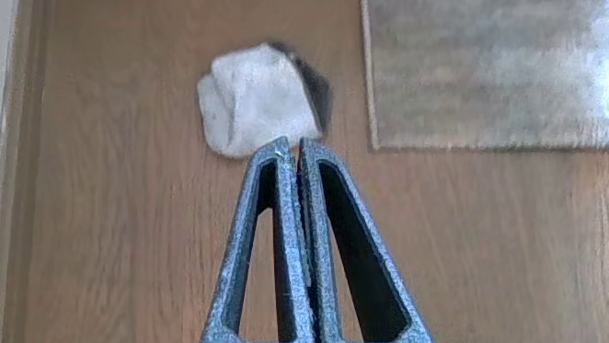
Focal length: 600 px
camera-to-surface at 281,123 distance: 70.3 centimeters
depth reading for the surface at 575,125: 75.6 centimeters
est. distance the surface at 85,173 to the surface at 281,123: 23.8 centimeters
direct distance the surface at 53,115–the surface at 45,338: 26.4 centimeters
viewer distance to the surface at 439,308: 69.7 centimeters
